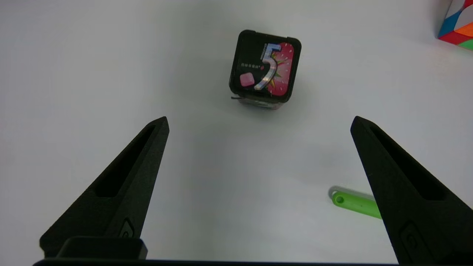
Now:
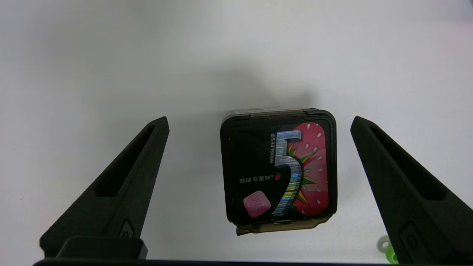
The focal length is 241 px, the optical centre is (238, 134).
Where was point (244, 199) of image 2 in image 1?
[241, 75]
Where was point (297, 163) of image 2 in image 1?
[274, 63]
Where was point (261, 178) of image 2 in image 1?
[253, 66]
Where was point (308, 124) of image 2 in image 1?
[286, 43]
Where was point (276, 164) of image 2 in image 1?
[263, 60]
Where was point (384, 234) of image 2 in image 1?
[336, 185]
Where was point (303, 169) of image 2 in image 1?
[277, 67]
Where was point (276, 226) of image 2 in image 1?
[254, 96]
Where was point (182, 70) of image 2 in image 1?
[226, 28]
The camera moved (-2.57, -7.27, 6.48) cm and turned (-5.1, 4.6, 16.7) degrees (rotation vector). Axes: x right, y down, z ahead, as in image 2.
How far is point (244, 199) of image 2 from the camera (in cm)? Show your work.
In image 1: (241, 75)
Lens distortion: small
With the camera's turn undone = (241, 75) rotated by (5.1, -4.6, -16.7) degrees = (201, 56)
Shift in y = 56 - 199 = -143 px
Pixels from centre = 56 - 134 = -78 px
Depth = (focal length * move down - pixels from centre * move ahead) / shift = (241 * (-7.27) - (-78) * 6.48) / (-143) = (-1752.07 - (-505.44)) / (-143) = -1246.63 / (-143) = 8.7 cm
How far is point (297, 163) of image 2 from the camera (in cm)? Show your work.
In image 1: (274, 63)
Lens distortion: small
With the camera's turn undone = (274, 63) rotated by (5.1, -4.6, -16.7) degrees = (230, 35)
Shift in y = 35 - 163 = -128 px
Pixels from centre = 35 - 134 = -99 px
Depth = (focal length * move down - pixels from centre * move ahead) / shift = (241 * (-7.27) - (-99) * 6.48) / (-128) = (-1752.07 - (-641.52)) / (-128) = -1110.55 / (-128) = 8.7 cm
